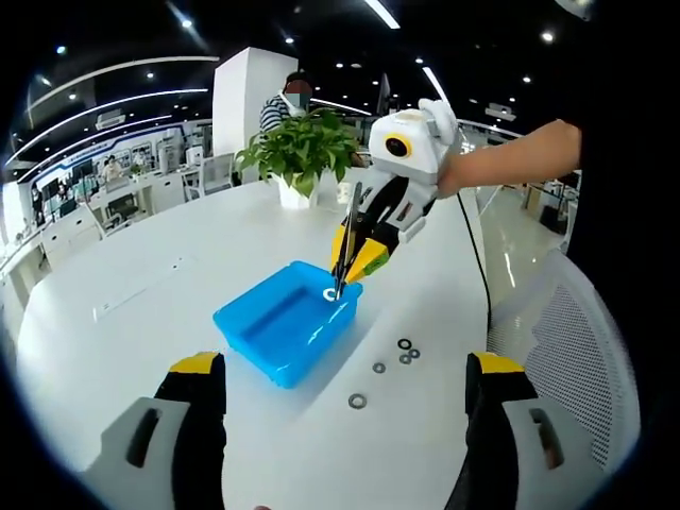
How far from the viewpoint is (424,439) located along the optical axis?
15.6cm

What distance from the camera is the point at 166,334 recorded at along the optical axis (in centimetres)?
24.2

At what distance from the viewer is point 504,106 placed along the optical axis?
11.702 ft

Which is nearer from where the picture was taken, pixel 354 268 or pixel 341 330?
pixel 354 268

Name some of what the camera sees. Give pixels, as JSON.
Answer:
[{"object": "small pale ring", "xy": [328, 294]}, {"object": "dark ceiling", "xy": [318, 44]}, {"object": "white mesh chair", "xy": [574, 350]}]

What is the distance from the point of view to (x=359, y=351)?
26.4 cm

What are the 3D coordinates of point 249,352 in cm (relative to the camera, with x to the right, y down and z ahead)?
(-9.7, 9.9, 19.9)

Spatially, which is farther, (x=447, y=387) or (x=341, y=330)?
(x=341, y=330)

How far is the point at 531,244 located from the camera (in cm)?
233.8

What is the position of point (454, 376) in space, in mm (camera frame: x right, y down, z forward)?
(135, 150, 222)

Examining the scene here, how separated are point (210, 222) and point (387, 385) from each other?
676 millimetres

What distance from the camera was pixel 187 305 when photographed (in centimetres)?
30.4

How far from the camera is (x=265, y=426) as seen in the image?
165mm

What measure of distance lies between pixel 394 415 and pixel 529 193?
6096 millimetres

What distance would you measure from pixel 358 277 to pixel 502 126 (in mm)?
6532

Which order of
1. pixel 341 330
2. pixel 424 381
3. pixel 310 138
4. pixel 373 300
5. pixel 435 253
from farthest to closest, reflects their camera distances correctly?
pixel 310 138
pixel 435 253
pixel 373 300
pixel 341 330
pixel 424 381

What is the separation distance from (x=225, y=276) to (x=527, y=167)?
1.726 ft

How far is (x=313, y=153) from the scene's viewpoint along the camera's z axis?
2.022 ft
